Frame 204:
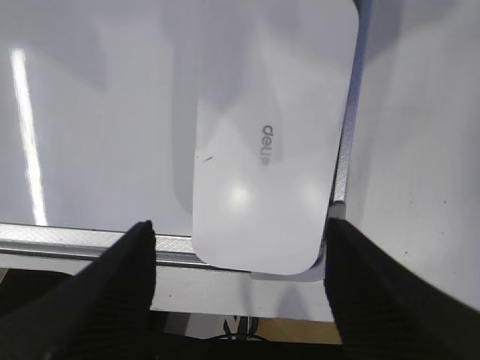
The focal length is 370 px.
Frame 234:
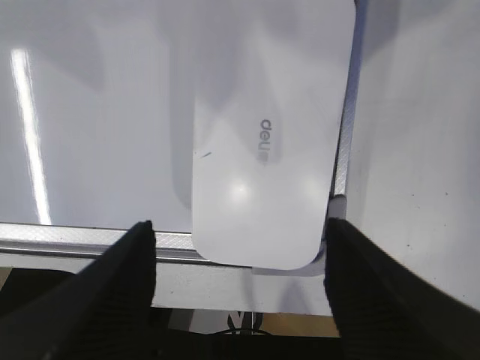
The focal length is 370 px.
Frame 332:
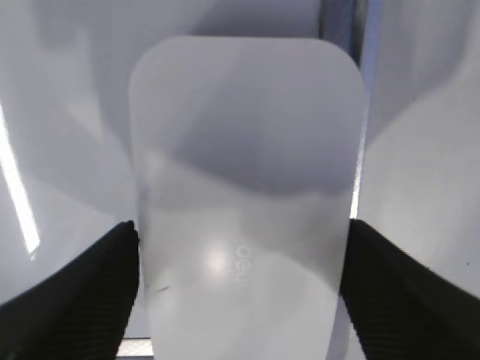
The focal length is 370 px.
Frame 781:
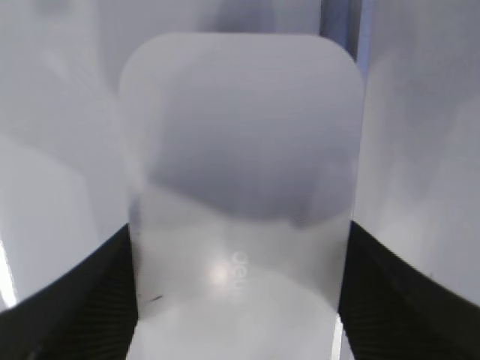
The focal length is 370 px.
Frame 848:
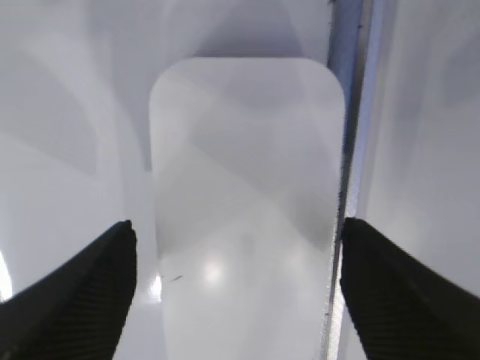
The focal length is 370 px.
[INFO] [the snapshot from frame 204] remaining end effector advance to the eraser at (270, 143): 1.8 inches
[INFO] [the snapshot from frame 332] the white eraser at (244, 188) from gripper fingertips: 1.1 inches
